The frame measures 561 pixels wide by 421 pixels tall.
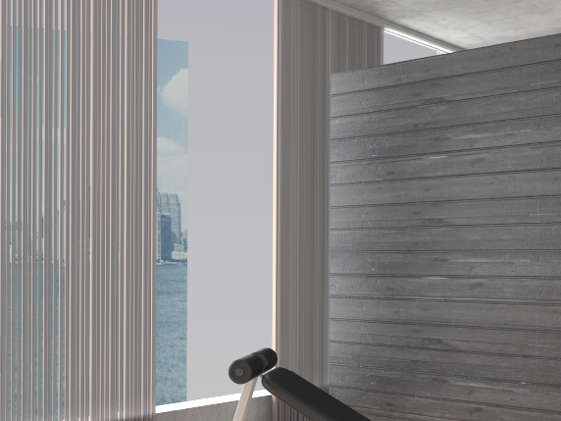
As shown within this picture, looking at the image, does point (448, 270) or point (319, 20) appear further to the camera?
point (319, 20)

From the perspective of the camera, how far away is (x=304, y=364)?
17.8 feet

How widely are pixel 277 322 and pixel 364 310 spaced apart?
71 centimetres

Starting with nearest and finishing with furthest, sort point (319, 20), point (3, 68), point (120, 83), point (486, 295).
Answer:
point (3, 68), point (486, 295), point (120, 83), point (319, 20)

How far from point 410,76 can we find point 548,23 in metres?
2.04

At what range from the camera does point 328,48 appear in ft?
18.7

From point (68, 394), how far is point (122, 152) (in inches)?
48.4

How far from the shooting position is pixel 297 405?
284 centimetres

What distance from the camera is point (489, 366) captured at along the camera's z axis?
420 cm

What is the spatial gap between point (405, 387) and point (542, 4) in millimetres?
2771

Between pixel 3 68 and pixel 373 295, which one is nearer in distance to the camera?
pixel 3 68

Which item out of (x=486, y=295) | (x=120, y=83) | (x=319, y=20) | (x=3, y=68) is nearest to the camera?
(x=3, y=68)

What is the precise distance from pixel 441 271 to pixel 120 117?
5.97 feet

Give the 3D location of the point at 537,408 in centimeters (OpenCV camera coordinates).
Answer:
(122, 93, 402)

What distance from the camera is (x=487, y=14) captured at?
19.5ft

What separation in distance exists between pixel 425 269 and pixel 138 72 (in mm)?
1789

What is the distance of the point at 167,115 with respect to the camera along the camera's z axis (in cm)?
3440

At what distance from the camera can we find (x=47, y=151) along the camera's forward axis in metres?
4.12

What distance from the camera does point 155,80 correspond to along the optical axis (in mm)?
4625

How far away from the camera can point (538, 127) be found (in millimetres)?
4110

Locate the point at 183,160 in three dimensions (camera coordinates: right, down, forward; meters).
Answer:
(-3.78, -1.94, 34.49)

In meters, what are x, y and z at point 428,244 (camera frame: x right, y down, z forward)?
(0.76, 0.18, 4.48)

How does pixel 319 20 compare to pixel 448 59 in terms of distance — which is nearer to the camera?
pixel 448 59
